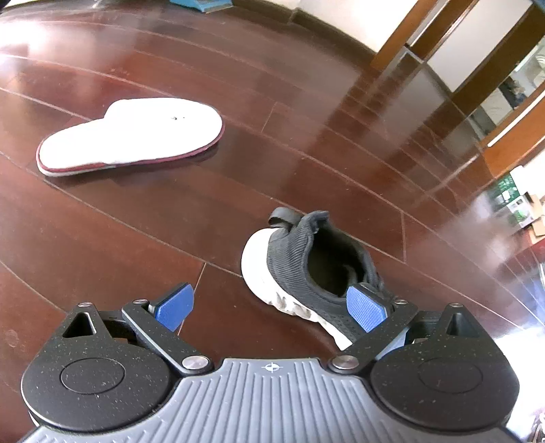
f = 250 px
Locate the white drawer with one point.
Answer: No white drawer in view
At which pixel can you see a wooden floor, and how far away, in centimeters?
Answer: (136, 239), 24.8 cm
